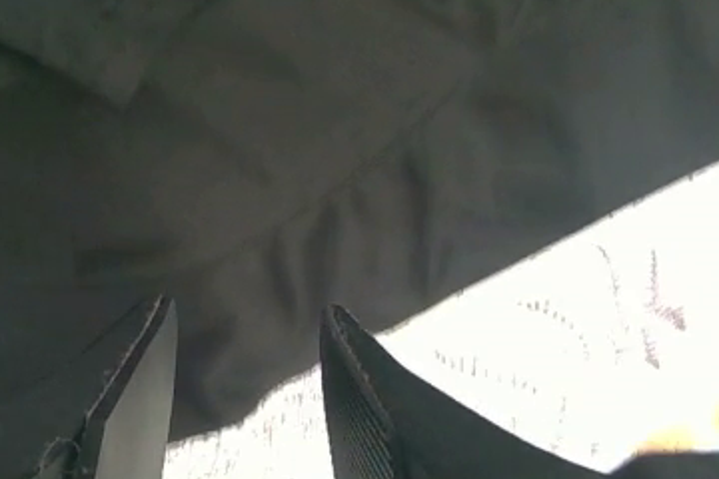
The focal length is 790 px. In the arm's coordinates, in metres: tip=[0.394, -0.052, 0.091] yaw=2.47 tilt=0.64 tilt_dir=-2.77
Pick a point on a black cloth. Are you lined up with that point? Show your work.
Black cloth: at (48, 36)
Where the gripper would land if lowered straight down: (144, 202)
Offset right in the picture ≈ -0.026 m
Offset up in the picture ≈ 0.049 m
Picture right, in the arm's axes = (cos(yaw), sin(yaw)) = (cos(2.47), sin(2.47)) = (-0.783, 0.622)
Picture up, in the arm's axes = (-sin(yaw), cos(yaw)) = (-0.622, -0.783)
Move = offset right × picture right + offset up × picture up = -0.026 × (-0.783, 0.622) + 0.049 × (-0.622, -0.783) = (-0.010, -0.055) m
Target = tip + move = (0.394, -0.052) + (-0.010, -0.055) = (0.384, -0.107) m
Distance to move = √((-0.010)² + (-0.055)²) = 0.056 m
Lined up (within 0.02 m)? 0.056 ≥ 0.02, so no
